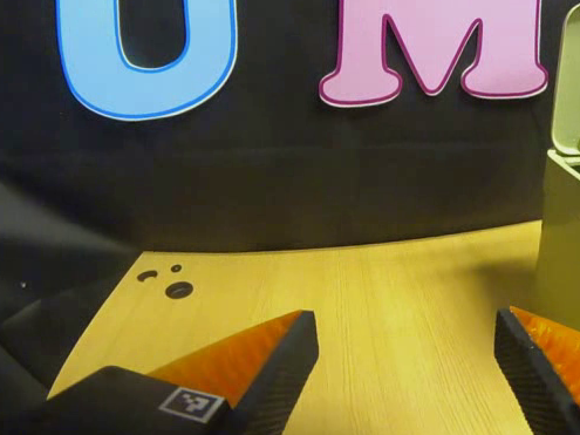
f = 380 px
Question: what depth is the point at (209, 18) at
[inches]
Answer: About 12.8 inches

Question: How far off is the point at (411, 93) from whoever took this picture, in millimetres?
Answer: About 382 millimetres

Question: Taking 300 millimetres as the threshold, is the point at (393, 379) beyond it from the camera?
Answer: Yes

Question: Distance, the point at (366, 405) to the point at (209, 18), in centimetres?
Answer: About 47.4 centimetres

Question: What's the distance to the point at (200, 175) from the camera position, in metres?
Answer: About 0.483 metres

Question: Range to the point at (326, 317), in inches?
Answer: About 18.7 inches

